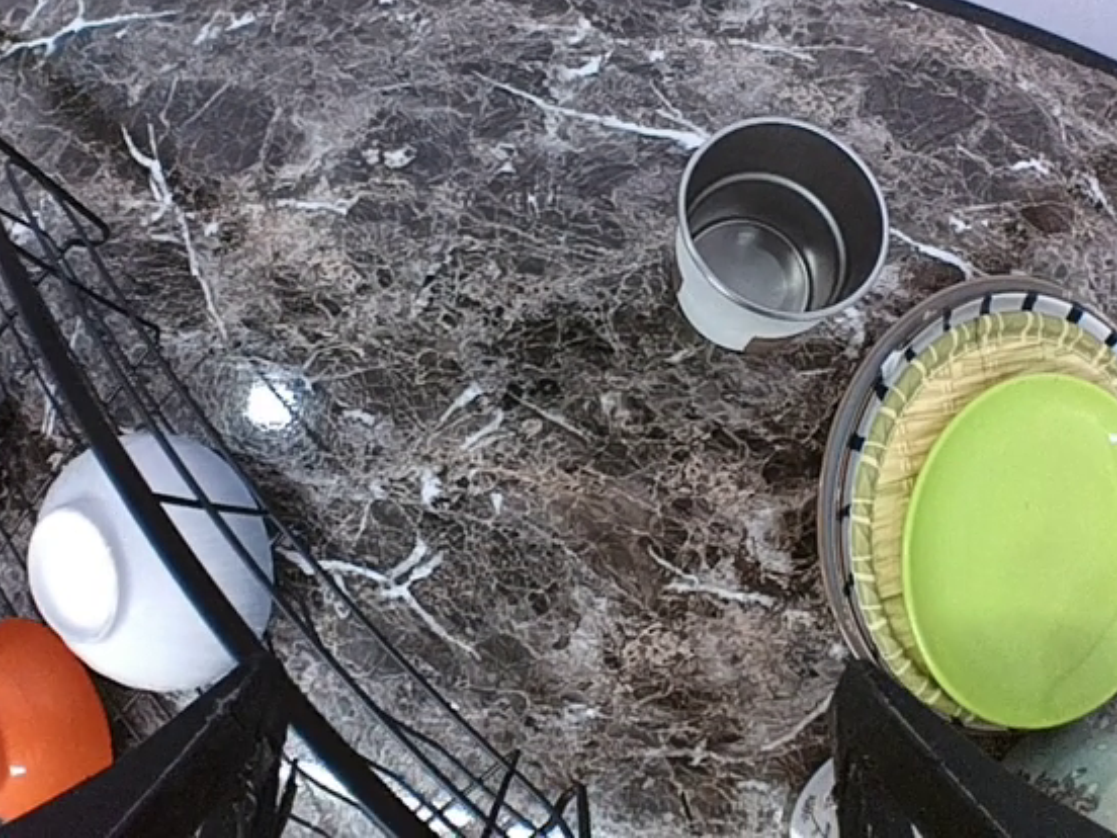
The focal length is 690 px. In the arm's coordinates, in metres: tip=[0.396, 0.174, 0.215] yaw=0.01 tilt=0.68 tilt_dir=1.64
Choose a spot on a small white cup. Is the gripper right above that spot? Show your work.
Small white cup: at (780, 235)
Going straight down, the gripper lands at: (586, 582)
Gap right in the picture ≈ 0.092 m
Gap up in the picture ≈ 0.154 m
Picture right, in the arm's axes = (cos(yaw), sin(yaw)) = (cos(0.01), sin(0.01)) = (1.000, 0.010)
Picture up, in the arm's axes = (-sin(yaw), cos(yaw)) = (-0.010, 1.000)
Move = gap right × picture right + gap up × picture up = 0.092 × (1.000, 0.010) + 0.154 × (-0.010, 1.000) = (0.090, 0.155) m
New position = tip + move = (0.396, 0.174) + (0.090, 0.155) = (0.486, 0.329) m
Distance to move = √(0.090² + 0.155²) = 0.179 m
Lined up (within 0.02 m)? 0.179 ≥ 0.02, so no
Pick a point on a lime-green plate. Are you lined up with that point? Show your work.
Lime-green plate: at (1039, 545)
Going straight down, the gripper lands at: (586, 582)
Gap right in the picture ≈ 0.194 m
Gap up in the picture ≈ 0.004 m
Picture right, in the arm's axes = (cos(yaw), sin(yaw)) = (cos(0.01), sin(0.01)) = (1.000, 0.010)
Picture up, in the arm's axes = (-sin(yaw), cos(yaw)) = (-0.010, 1.000)
Move = gap right × picture right + gap up × picture up = 0.194 × (1.000, 0.010) + 0.004 × (-0.010, 1.000) = (0.194, 0.006) m
New position = tip + move = (0.396, 0.174) + (0.194, 0.006) = (0.590, 0.180) m
Distance to move = √(0.194² + 0.006²) = 0.194 m
Lined up (within 0.02 m)? 0.194 ≥ 0.02, so no
